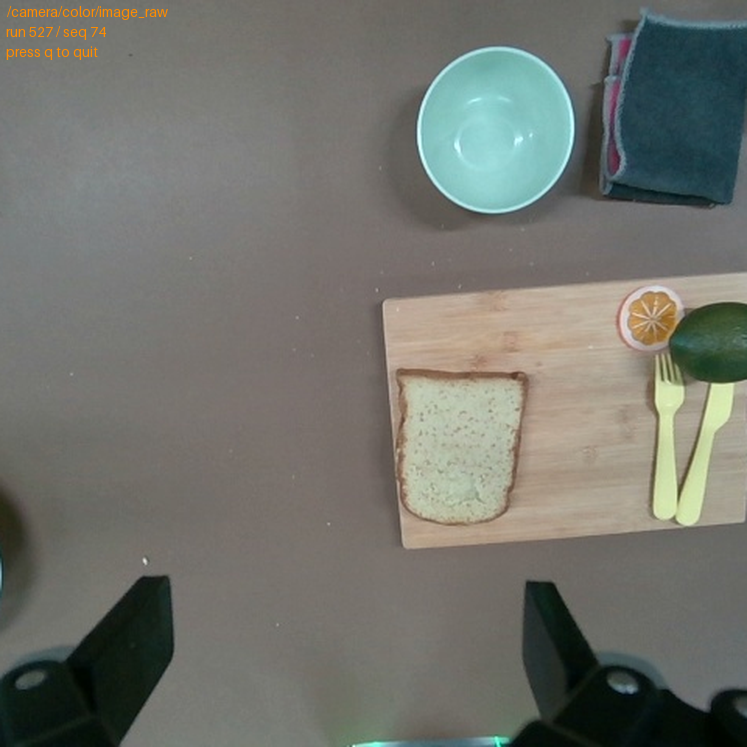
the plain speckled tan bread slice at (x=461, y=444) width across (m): 0.11
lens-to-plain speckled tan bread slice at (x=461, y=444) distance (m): 0.55
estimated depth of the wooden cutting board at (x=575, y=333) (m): 0.53
